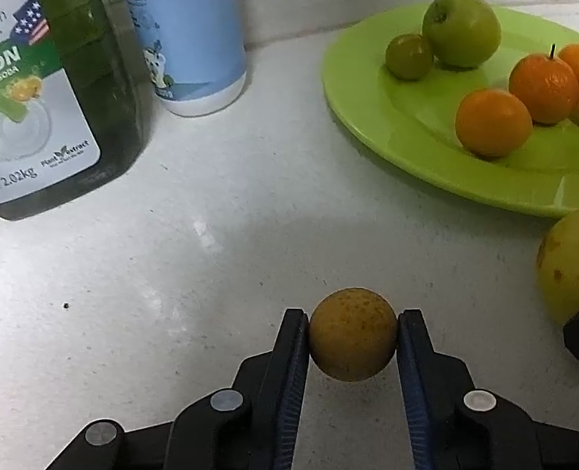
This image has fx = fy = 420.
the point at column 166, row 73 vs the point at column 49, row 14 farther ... the point at column 166, row 73
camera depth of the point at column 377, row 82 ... 22 cm
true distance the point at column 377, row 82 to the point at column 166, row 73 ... 12 cm
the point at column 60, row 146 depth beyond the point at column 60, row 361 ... 3 cm
